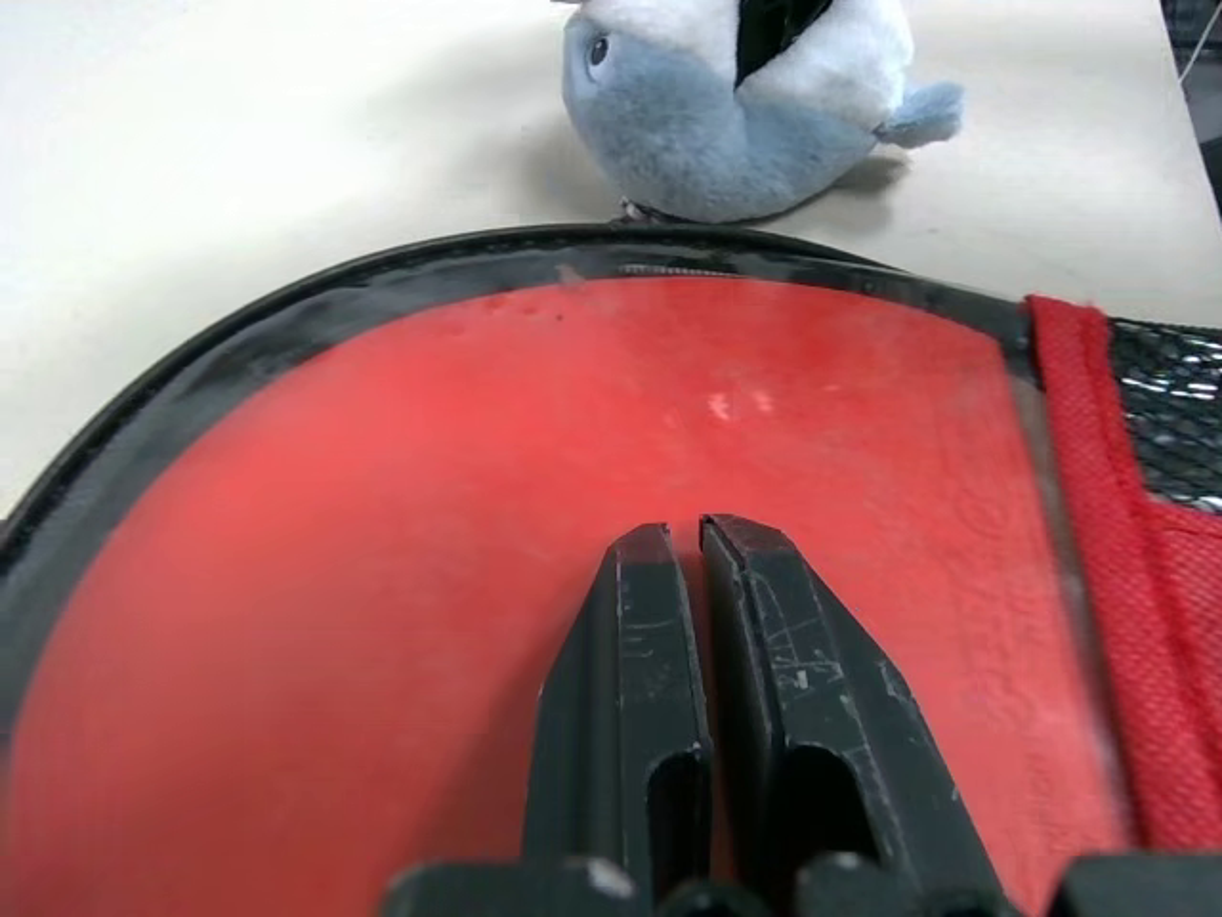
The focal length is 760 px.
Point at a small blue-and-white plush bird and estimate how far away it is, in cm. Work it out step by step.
Pixel: (722, 109)
Edges: (569, 111), (961, 111)
Span in pixels = 961 - 569 = 392 px
Physical span ≈ 9.4 cm
Depth = focal length · physical span / span in pixels = 760 · 9.4 / 392 = 18.2 cm
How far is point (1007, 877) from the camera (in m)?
0.079
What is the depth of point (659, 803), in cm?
6.0
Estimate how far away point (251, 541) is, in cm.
11.2
